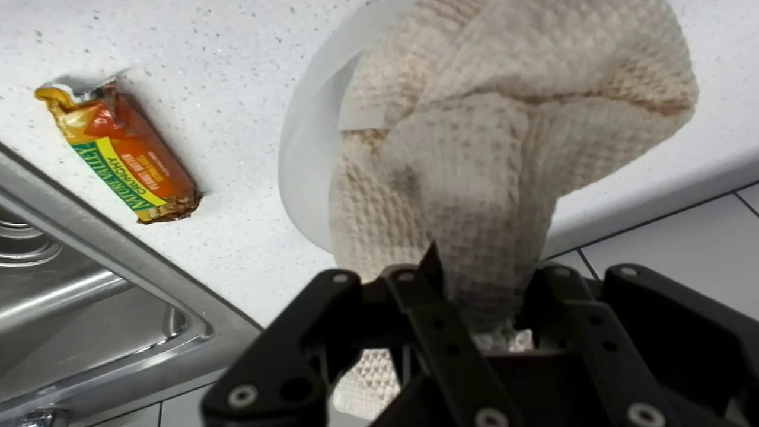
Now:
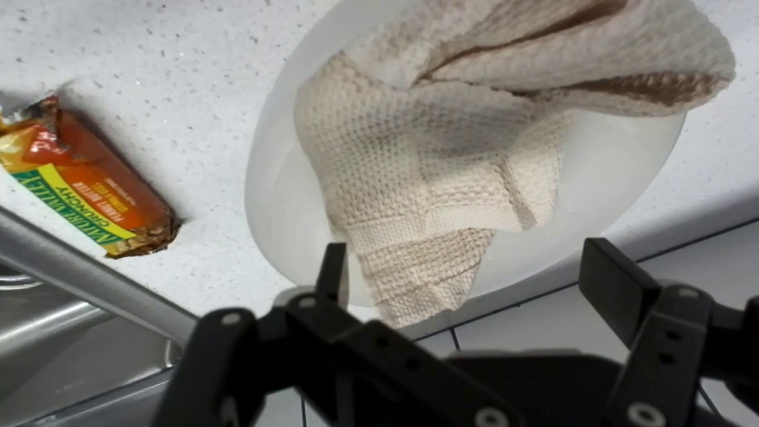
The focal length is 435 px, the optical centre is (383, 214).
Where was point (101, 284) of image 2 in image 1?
[124, 251]
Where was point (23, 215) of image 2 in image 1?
[66, 185]
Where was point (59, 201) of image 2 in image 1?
[107, 170]
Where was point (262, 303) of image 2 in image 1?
[263, 273]
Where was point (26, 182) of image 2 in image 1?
[83, 153]
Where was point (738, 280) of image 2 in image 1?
[676, 259]
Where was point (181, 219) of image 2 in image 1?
[202, 192]
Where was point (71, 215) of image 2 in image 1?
[115, 183]
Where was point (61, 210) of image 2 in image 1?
[108, 178]
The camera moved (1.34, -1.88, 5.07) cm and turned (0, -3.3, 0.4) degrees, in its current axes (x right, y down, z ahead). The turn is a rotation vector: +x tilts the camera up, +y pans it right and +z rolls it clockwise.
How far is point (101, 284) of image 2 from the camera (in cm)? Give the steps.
In image 1: (124, 251)
Lens distortion: small
Corrected for the turn = (124, 251) rotated by (0, 3.3, -0.4) degrees = (157, 251)
Parallax in x = 157 - 101 = 56 px
Pixels from centre = 157 - 383 = -226 px
Depth = (focal length * move right - pixels from centre * move ahead) / parallax = (435 * 1.34 - (-226) * 5.07) / 56 = (582.9 - (-1145.82)) / 56 = 1728.72 / 56 = 30.9 cm
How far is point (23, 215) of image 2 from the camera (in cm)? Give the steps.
In image 1: (66, 185)
Lens distortion: small
Corrected for the turn = (66, 185) rotated by (0, 3.3, -0.4) degrees = (103, 188)
Parallax in x = 103 - 23 = 80 px
Pixels from centre = 103 - 383 = -280 px
Depth = (focal length * move right - pixels from centre * move ahead) / parallax = (435 * 1.34 - (-280) * 5.07) / 80 = (582.9 - (-1419.6)) / 80 = 2002.5 / 80 = 25.0 cm
